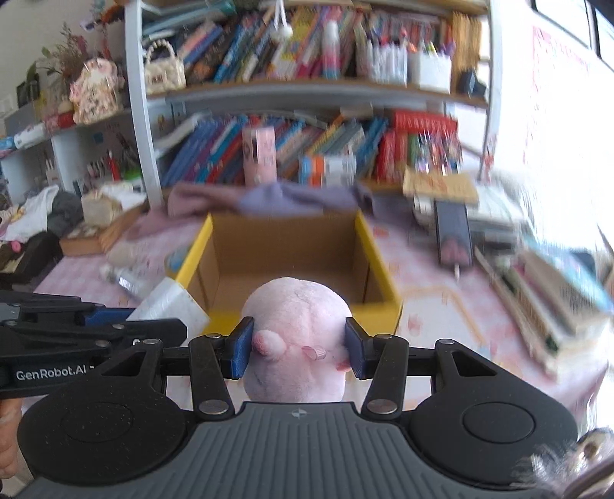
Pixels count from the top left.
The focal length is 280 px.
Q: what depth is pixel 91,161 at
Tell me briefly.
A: Looking through the camera, pixel 91,161 is about 0.885 metres away.
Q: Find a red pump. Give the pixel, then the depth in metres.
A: I can't spot any red pump.
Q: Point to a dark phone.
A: 453,233
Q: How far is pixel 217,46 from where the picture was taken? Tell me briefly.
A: The camera sees pixel 217,46 at a depth of 0.587 metres.
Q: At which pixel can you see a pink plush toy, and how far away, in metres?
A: 294,337, 0.117 metres
